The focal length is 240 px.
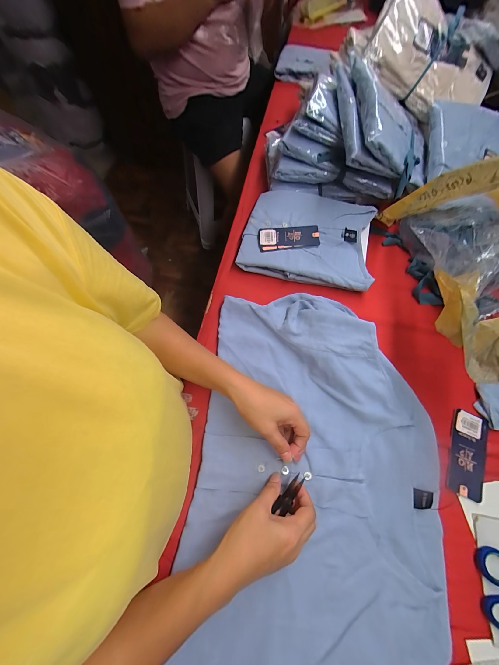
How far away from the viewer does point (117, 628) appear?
22.5cm

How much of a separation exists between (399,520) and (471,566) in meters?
0.097

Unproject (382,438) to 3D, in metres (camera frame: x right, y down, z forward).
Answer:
(0.199, 0.159, 0.359)

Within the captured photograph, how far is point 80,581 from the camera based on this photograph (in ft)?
0.490

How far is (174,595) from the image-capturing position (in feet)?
0.774

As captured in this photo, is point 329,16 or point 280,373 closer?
point 280,373

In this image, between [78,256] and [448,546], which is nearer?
[78,256]

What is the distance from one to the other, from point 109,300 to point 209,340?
0.680 ft

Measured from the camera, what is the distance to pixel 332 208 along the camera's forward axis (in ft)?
1.670

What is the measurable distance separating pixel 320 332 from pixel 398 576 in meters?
0.324

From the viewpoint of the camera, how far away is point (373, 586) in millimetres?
293

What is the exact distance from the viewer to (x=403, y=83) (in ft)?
1.607

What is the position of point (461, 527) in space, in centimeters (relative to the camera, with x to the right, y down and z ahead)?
(28.7, 26.4, 32.3)

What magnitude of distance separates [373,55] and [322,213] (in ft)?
0.979

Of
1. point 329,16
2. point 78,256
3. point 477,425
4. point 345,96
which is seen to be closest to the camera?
point 78,256

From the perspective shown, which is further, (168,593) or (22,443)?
(168,593)

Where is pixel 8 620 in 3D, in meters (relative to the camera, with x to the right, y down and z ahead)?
(-0.121, 0.145, 0.121)

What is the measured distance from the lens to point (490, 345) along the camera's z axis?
0.964 ft

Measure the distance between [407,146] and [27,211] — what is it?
1.930 feet

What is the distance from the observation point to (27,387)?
0.462 ft

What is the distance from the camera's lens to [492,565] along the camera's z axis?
303mm

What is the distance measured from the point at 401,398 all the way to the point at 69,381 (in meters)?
0.428

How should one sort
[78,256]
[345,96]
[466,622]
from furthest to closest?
[345,96] → [466,622] → [78,256]
